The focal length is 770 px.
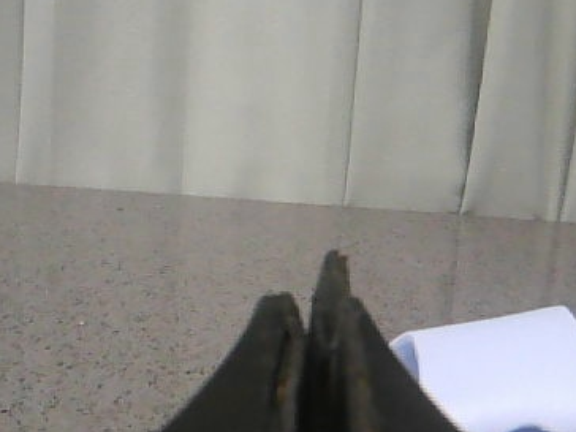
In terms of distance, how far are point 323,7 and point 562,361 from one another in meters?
0.482

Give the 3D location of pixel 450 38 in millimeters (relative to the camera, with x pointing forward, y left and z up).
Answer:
(733, -156, 170)

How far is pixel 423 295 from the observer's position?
548 millimetres

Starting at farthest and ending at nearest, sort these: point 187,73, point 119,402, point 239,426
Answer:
point 187,73
point 119,402
point 239,426

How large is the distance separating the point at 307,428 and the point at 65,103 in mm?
685

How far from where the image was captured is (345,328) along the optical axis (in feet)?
0.348

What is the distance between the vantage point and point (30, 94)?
0.741m

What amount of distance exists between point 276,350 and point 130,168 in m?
0.683

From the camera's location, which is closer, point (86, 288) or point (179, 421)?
point (179, 421)

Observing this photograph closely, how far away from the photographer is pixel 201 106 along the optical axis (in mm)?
747

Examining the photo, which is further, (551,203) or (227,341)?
(551,203)

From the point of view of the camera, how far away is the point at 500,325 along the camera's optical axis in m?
0.359

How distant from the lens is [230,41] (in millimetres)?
731

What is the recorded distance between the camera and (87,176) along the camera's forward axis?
0.766m

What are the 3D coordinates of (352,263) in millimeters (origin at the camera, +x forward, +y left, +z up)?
(602, -50, -37)

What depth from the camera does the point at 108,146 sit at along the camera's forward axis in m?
0.757

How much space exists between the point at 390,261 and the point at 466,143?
0.207 metres

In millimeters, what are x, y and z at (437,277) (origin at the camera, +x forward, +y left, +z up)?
(583, -113, -46)

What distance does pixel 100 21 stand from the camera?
0.724 metres

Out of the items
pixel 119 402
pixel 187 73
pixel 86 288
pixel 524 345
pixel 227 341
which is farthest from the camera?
pixel 187 73

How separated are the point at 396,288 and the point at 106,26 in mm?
378

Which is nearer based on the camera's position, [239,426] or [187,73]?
[239,426]

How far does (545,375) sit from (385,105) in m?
0.463
